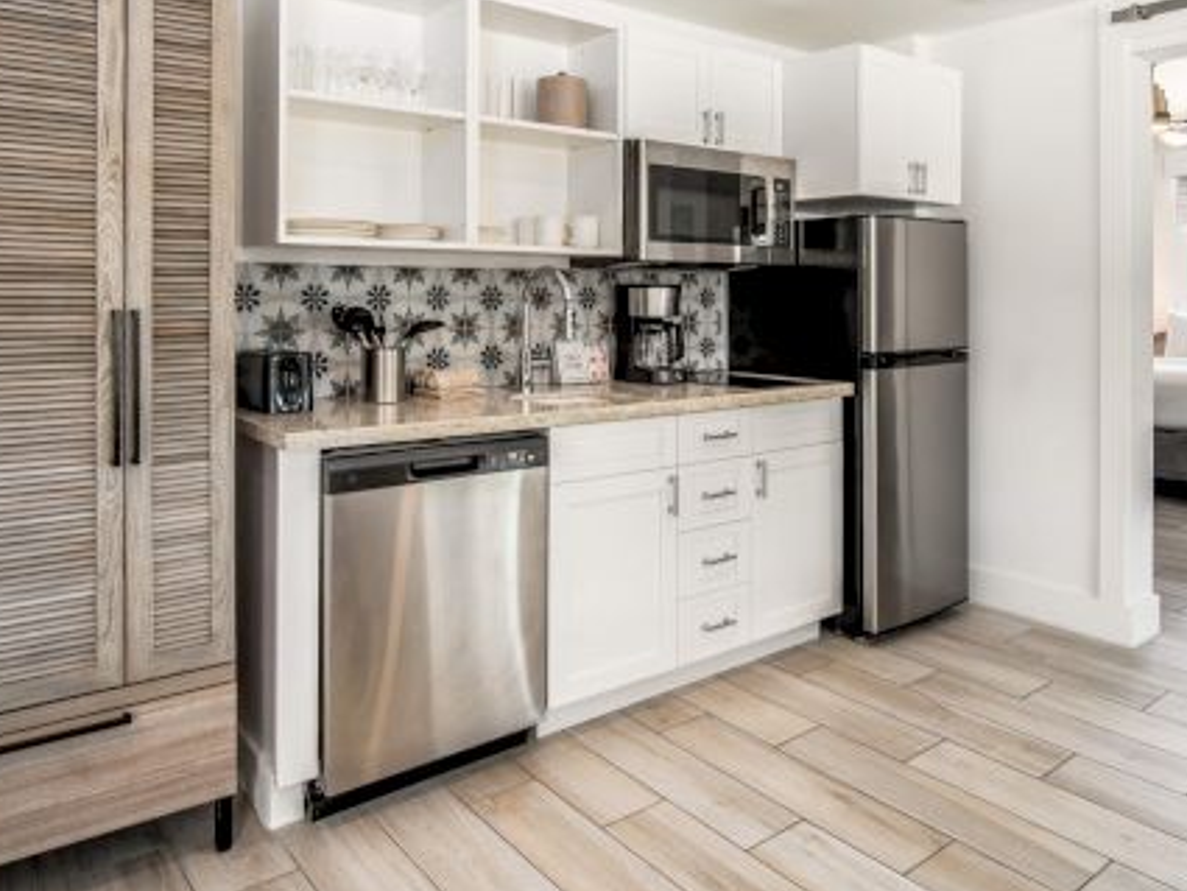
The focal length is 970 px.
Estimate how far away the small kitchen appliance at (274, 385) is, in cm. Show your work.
Edge pixels: (236, 381), (313, 381)
Physical size ≈ 20.5 cm
Size in pixels = 313 - 236 = 77 px
Distance = focal length · physical size / size in pixels = 970 · 20.5 / 77 = 258.2 cm
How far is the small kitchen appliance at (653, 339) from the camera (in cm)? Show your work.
Edge pixels: (649, 282), (649, 383)
Physical size ≈ 37.1 cm
Size in pixels = 383 - 282 = 101 px
Distance = focal length · physical size / size in pixels = 970 · 37.1 / 101 = 356.3 cm
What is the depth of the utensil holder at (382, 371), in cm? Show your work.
Edge pixels: (384, 345), (384, 404)
Physical size ≈ 17.2 cm
Size in pixels = 404 - 345 = 59 px
Distance = focal length · physical size / size in pixels = 970 · 17.2 / 59 = 282.8 cm
